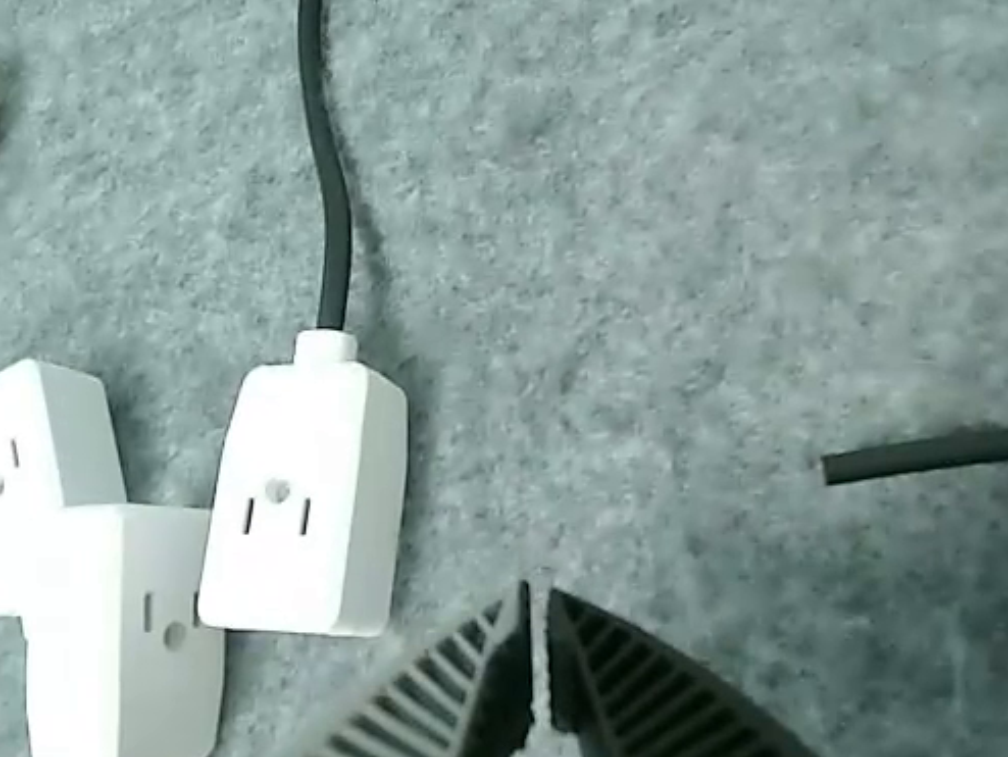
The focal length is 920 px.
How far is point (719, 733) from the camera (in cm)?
9.5
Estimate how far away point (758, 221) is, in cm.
16.9
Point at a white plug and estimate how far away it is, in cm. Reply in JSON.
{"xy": [313, 458], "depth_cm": 16.7}
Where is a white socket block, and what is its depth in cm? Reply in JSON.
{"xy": [123, 666], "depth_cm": 16.3}
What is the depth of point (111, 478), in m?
0.201
